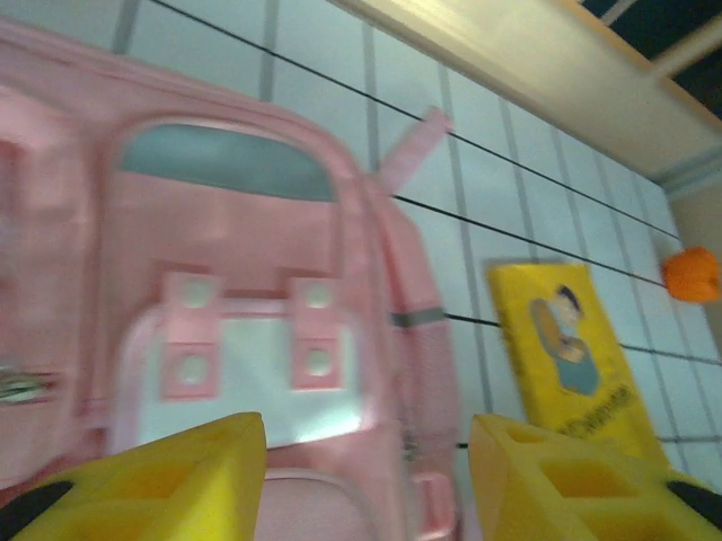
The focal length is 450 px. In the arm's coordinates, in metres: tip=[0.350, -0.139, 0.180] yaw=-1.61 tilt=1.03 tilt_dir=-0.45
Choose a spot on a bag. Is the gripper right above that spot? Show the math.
Bag: pixel (227, 259)
Spot straight below the gripper: (203, 458)
Offset right in the image ≈ -0.005 m (as if seen from straight overhead; perspective puts the point's pixel right of the landing spot)
Offset up in the image ≈ 0.087 m
Image right, in the arm's axes = (cos(yaw), sin(yaw)) = (cos(-1.61), sin(-1.61)) = (-0.039, -0.999)
Image up, in the arm's axes = (-sin(yaw), cos(yaw)) = (0.999, -0.039)
Move = offset right * image right + offset up * image up = -0.005 * (-0.039, -0.999) + 0.087 * (0.999, -0.039) = (0.087, 0.002) m
New position = tip + move = (0.350, -0.139) + (0.087, 0.002) = (0.437, -0.137) m
Length of the move = sqrt(0.087^2 + 0.002^2) = 0.087 m
Lined up (within 0.02 m)? 0.087 >= 0.02, so no
